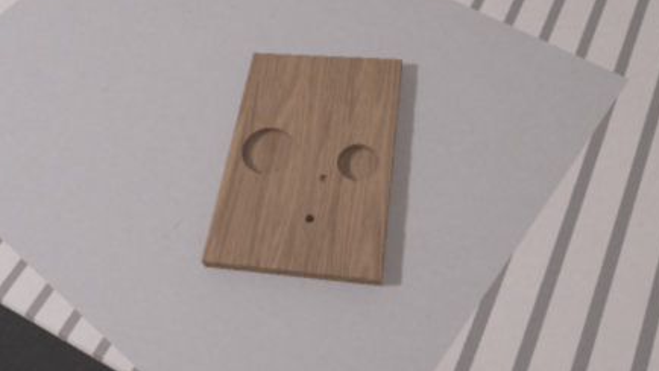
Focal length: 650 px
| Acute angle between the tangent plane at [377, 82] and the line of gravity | 90° |
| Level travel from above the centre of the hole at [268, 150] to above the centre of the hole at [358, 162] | 0.06 meters |
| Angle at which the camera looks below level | 62° |
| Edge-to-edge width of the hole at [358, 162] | 0.03 meters |
